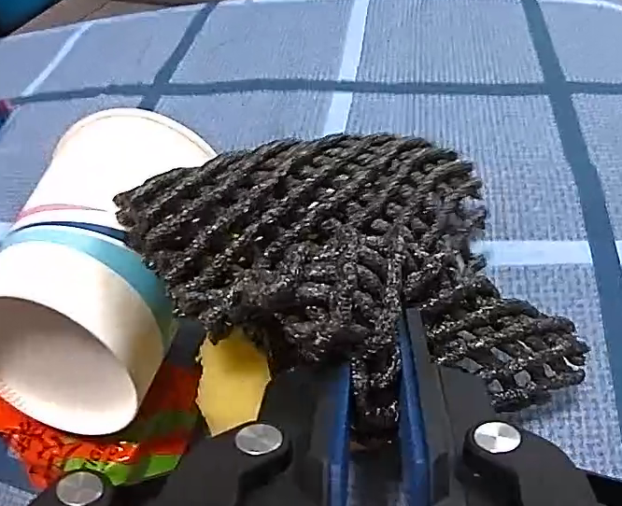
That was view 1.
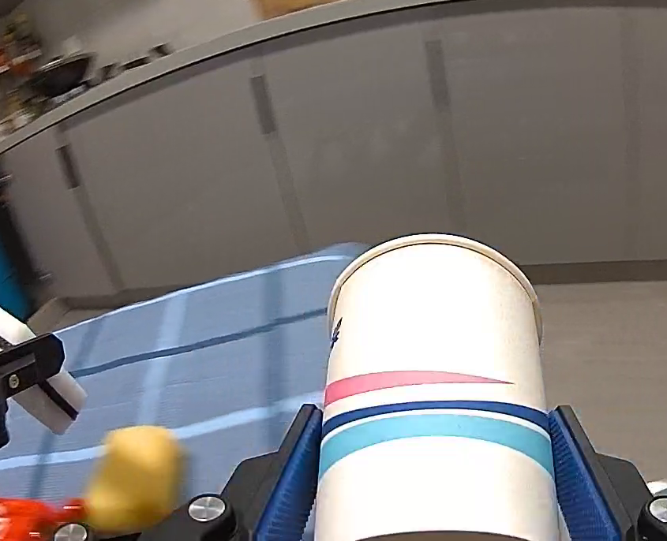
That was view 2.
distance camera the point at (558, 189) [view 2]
102.2 centimeters
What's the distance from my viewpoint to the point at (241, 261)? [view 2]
144.1 centimeters
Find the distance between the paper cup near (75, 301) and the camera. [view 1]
12.2 centimeters
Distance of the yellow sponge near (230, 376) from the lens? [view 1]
13.4 centimeters
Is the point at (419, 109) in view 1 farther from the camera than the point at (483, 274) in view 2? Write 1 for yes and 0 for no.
1
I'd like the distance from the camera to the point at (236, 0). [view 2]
158.7 centimeters
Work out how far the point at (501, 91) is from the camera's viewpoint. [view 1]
25.8 centimeters
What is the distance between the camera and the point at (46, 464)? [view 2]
31.6 centimeters
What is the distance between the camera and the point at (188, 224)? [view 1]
13.2 centimeters
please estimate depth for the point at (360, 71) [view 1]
28.5 centimeters
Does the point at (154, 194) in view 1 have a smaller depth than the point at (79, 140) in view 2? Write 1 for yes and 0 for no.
1
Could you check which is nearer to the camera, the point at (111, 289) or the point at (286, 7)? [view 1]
The point at (111, 289)
